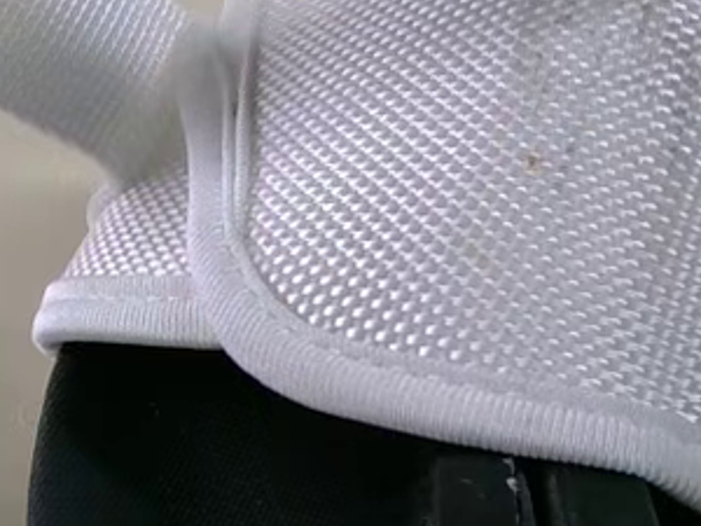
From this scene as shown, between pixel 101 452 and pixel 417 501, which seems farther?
pixel 101 452

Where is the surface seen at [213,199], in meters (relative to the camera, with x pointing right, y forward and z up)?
(-0.015, 0.103, 0.007)

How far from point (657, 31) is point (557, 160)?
0.021m

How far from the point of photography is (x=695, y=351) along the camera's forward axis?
78mm

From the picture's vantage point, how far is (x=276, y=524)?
94mm

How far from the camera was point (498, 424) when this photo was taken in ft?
0.237

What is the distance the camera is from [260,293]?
0.091 meters

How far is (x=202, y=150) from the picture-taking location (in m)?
0.109

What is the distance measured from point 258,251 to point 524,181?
0.090 feet

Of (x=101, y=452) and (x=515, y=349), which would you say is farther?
(x=101, y=452)

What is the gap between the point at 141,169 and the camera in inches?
4.82

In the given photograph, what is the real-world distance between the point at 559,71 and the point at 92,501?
68 mm

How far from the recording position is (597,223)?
0.277ft

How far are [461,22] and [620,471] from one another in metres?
0.054

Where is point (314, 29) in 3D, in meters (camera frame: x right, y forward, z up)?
(-0.004, 0.114, 0.028)

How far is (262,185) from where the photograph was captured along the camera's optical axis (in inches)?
3.98

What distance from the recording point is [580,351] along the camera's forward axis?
0.076 m

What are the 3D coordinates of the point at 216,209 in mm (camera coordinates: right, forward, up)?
(-14, 102, 6)

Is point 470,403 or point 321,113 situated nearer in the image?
point 470,403

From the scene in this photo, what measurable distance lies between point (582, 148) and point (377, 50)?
2.9 centimetres

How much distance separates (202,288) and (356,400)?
0.96 inches
